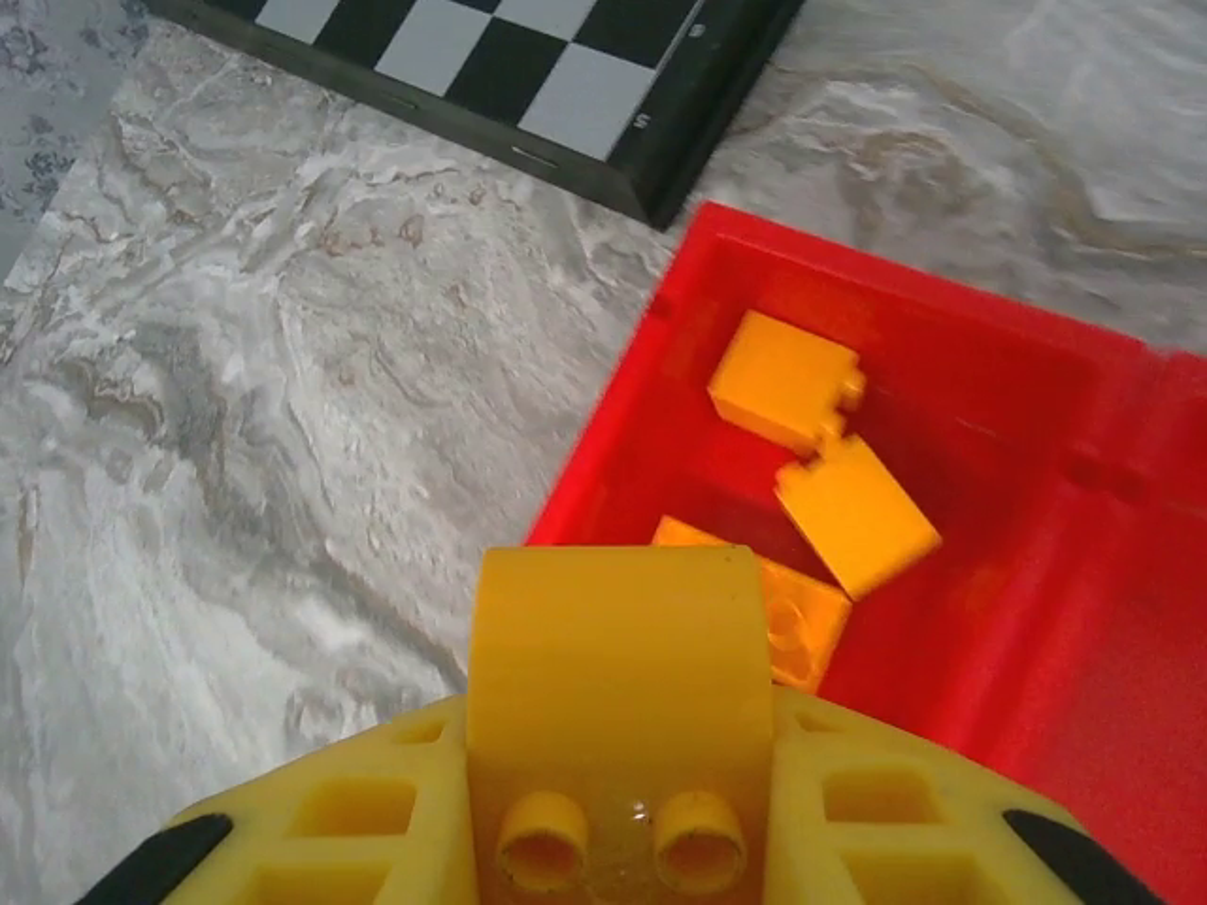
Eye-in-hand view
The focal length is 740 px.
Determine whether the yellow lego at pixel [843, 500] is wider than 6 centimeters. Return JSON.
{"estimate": false}
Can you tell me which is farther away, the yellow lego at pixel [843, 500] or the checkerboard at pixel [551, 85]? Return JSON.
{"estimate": "checkerboard"}
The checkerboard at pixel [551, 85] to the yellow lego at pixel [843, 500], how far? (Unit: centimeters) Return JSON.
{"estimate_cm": 19.1}
